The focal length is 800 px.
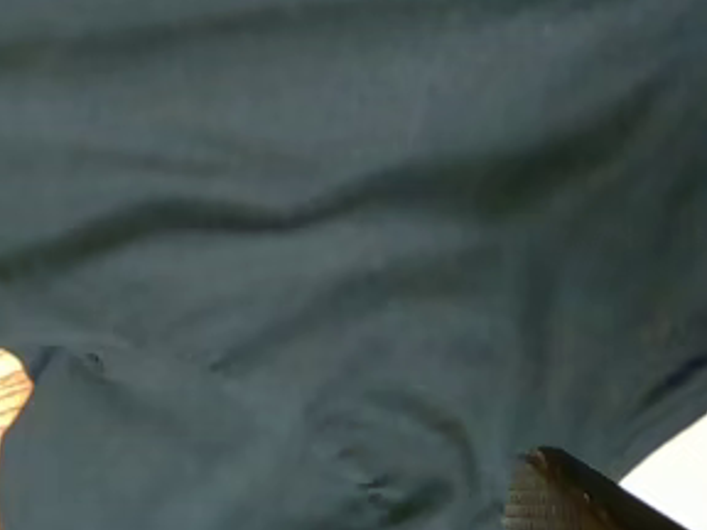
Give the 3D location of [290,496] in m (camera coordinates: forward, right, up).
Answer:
(0.317, -0.026, -0.089)

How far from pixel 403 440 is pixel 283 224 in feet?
0.289

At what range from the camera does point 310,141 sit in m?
0.265

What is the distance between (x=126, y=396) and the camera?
322 mm

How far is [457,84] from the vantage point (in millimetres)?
248

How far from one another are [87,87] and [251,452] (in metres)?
0.154

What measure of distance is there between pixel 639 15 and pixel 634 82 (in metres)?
0.018

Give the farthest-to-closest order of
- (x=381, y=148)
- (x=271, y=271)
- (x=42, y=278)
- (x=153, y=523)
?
(x=153, y=523), (x=42, y=278), (x=271, y=271), (x=381, y=148)

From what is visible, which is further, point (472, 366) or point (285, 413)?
point (285, 413)

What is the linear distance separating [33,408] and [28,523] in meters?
0.060

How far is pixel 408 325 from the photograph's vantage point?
11.01 inches

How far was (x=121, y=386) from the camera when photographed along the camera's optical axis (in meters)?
0.321

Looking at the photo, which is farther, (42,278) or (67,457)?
(67,457)

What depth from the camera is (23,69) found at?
28.3 centimetres

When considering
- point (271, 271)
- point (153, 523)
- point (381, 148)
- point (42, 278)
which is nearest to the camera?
point (381, 148)

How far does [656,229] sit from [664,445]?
7.1cm

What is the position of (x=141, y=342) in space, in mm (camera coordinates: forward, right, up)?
(311, -85, -31)

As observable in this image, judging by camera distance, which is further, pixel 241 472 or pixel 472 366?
pixel 241 472

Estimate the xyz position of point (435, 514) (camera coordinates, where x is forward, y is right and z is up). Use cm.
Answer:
(30.2, 2.7, -8.9)

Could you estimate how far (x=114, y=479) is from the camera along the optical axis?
33.8cm

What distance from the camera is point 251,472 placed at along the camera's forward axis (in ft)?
1.044

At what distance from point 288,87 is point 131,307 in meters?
0.110

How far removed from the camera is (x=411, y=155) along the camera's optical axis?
0.852 ft
